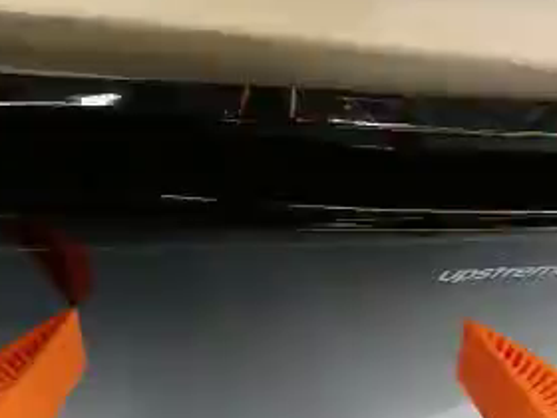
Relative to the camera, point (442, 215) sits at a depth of 16.7 cm.
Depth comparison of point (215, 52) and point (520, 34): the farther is point (520, 34).
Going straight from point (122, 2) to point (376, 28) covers 8.2 cm.
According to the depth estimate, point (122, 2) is 14.5 cm from the camera.
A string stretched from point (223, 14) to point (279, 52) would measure 2.1 cm.
